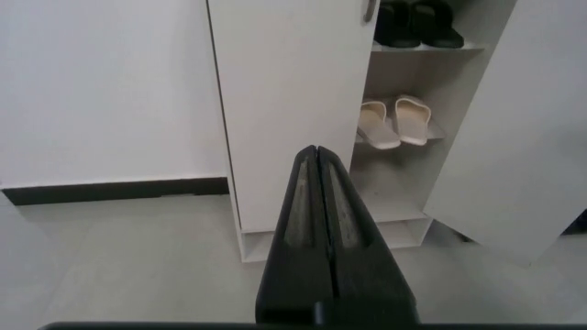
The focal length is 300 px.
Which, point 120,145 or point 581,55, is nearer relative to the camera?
point 581,55

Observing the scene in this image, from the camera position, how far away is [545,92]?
50.3 centimetres

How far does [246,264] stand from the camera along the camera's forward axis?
2.584 feet

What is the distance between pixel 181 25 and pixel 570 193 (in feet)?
2.785

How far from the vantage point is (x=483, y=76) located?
555 millimetres

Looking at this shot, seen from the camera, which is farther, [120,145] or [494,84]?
[120,145]

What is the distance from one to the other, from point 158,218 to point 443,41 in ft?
2.747

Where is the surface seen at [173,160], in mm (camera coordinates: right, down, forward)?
(-348, -23, 875)

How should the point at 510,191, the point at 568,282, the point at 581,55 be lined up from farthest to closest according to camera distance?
the point at 568,282 → the point at 510,191 → the point at 581,55

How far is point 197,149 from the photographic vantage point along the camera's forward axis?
864 millimetres

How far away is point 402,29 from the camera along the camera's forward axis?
1.848 feet

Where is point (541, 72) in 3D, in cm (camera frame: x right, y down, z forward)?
(41.9, -16.1, 49.6)

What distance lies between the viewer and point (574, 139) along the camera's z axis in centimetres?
50.4

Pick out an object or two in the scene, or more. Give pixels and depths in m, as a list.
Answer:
- pale floor (120, 266): 0.764 m

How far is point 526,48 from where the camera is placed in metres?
0.496

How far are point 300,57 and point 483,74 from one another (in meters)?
0.353

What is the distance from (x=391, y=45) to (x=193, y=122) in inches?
20.97

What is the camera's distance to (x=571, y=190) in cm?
53.8
